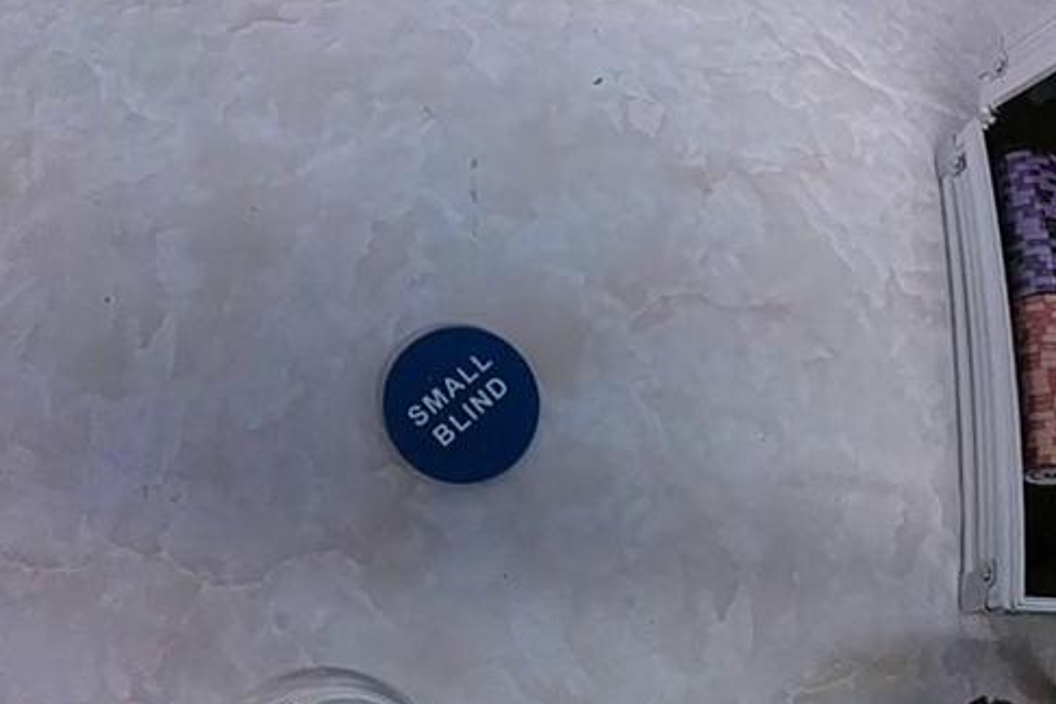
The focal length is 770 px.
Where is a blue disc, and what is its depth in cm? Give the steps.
Location: (459, 390)
Edges: (405, 348), (515, 459)
Size in pixels = √((515 - 405)² + (459 - 348)²) = 156 px
Physical size ≈ 4.8 cm
Distance = focal length · physical size / size in pixels = 770 · 4.8 / 156 = 23.7 cm
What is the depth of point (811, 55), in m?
0.324
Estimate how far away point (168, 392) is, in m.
0.208
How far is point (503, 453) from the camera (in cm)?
23.1
